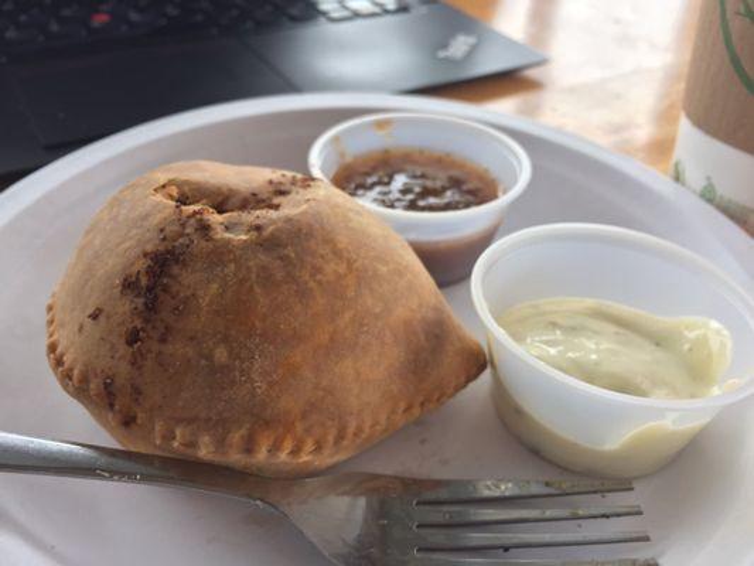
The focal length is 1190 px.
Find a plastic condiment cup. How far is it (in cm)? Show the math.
Location: (433, 135)
Opposite edges: (334, 126), (501, 220)
Size in the image = sqrt((501 - 334)^2 + (220 - 126)^2) = 192 px
Physical size ≈ 5.8 cm
Distance from the camera = focal length * physical size / size in the image = 1190 * 5.8 / 192 = 35.9 cm
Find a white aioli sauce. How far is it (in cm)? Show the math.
Location: (618, 370)
Opposite edges: (494, 372), (734, 381)
Size in the image = sqrt((734 - 494)^2 + (381 - 372)^2) = 240 px
Physical size ≈ 6.0 cm
Distance from the camera = focal length * physical size / size in the image = 1190 * 6.0 / 240 = 29.8 cm
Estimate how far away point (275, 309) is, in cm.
26.3
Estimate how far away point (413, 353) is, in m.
0.280
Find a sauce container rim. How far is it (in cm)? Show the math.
Location: (429, 118)
Opposite edges: (310, 146), (531, 177)
Size in the image = sqrt((531 - 310)^2 + (177 - 146)^2) = 223 px
Physical size ≈ 6.7 cm
Distance from the camera = focal length * physical size / size in the image = 1190 * 6.7 / 223 = 35.8 cm
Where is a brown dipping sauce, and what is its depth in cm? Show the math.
Location: (416, 180)
Opposite edges: (334, 174), (498, 187)
Size in the image = sqrt((498 - 334)^2 + (187 - 174)^2) = 165 px
Physical size ≈ 5.0 cm
Distance from the camera = focal length * physical size / size in the image = 1190 * 5.0 / 165 = 36.1 cm
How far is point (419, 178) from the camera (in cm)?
36.6
